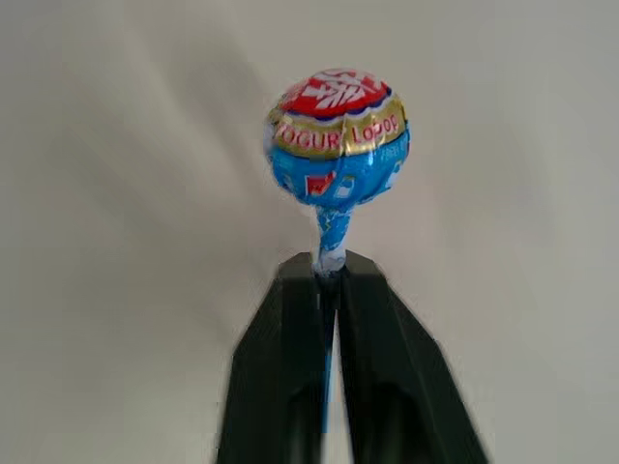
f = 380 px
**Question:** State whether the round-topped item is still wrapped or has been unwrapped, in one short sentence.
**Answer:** It is still wrapped.

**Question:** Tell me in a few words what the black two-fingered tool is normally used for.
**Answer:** Gripping and holding objects

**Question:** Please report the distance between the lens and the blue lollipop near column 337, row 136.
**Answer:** 2.8 inches

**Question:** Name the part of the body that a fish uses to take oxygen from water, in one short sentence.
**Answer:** A fish uses its gills to take oxygen from water.

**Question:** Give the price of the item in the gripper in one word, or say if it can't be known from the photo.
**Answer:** Unknown

